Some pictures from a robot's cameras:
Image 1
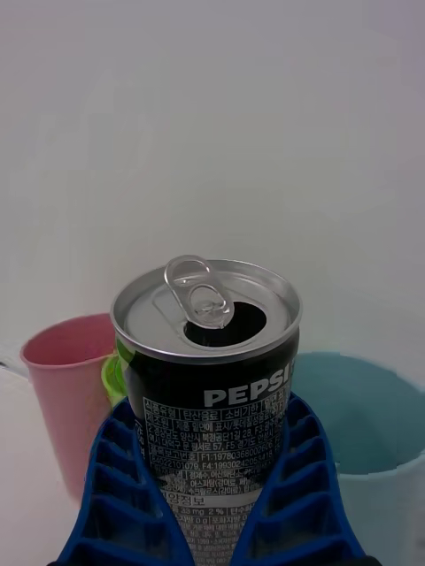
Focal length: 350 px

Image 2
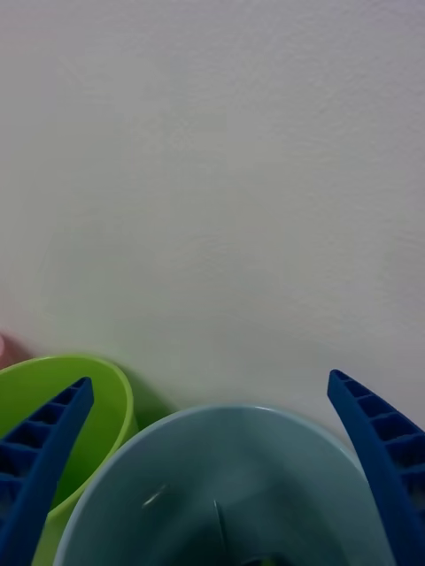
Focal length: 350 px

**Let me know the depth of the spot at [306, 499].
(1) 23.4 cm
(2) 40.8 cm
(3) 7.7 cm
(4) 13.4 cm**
1

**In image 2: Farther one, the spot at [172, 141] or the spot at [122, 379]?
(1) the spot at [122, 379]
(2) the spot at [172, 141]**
1

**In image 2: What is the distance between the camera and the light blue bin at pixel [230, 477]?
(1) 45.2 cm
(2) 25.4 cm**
2

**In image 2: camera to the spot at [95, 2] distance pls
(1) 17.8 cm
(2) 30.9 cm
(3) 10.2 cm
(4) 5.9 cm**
1

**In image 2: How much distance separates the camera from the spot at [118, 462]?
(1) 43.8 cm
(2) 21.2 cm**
2

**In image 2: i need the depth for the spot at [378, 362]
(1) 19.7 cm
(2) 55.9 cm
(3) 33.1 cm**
1

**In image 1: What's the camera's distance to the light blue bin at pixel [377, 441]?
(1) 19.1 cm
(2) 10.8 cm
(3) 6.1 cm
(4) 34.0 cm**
4

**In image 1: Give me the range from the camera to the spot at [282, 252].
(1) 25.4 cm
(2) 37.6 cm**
2

